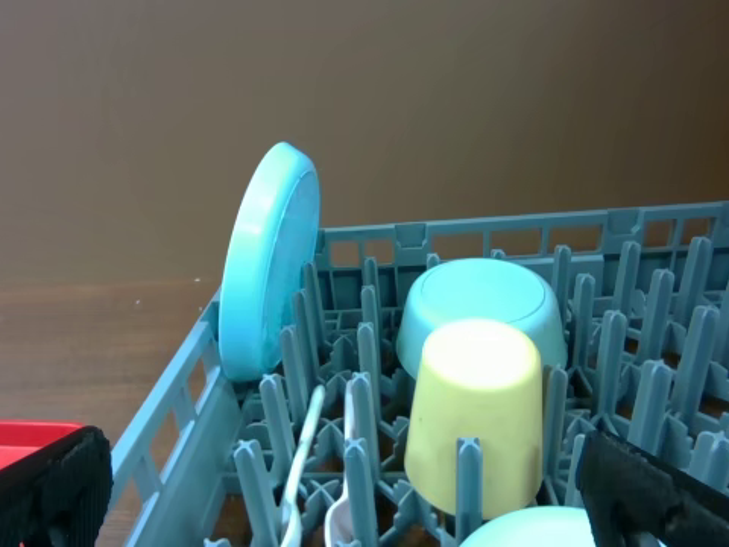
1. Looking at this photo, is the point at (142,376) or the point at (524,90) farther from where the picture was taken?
the point at (524,90)
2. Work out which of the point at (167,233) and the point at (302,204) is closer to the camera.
the point at (302,204)
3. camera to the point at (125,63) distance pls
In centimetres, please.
54.2 centimeters
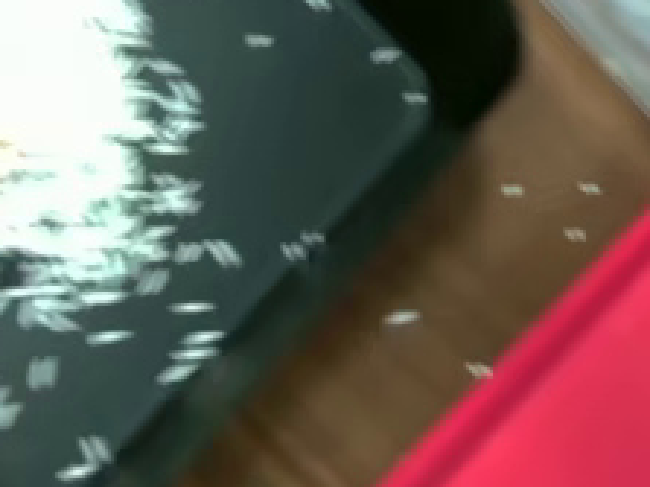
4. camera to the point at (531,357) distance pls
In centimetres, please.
25.0 centimeters
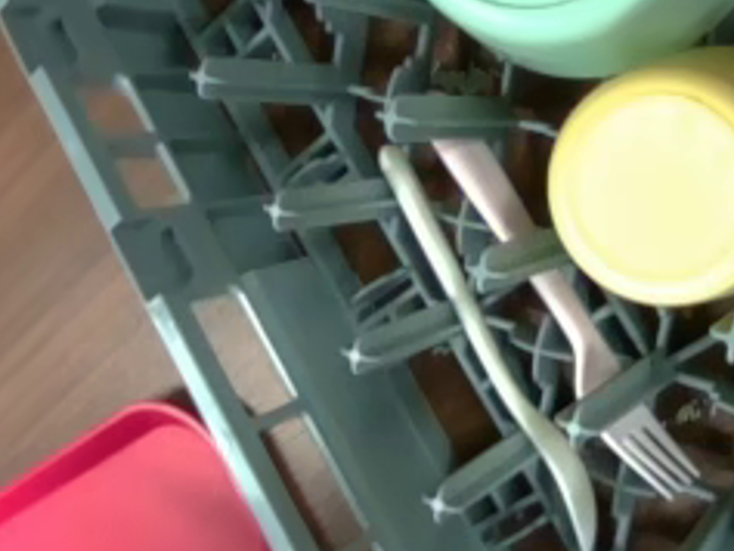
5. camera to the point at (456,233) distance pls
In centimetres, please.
36.1 centimeters
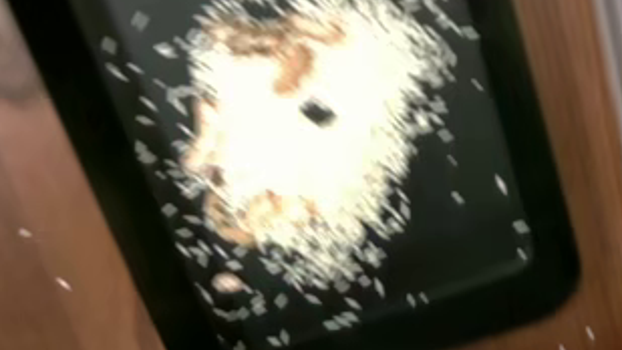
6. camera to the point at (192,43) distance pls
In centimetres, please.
29.9 centimeters
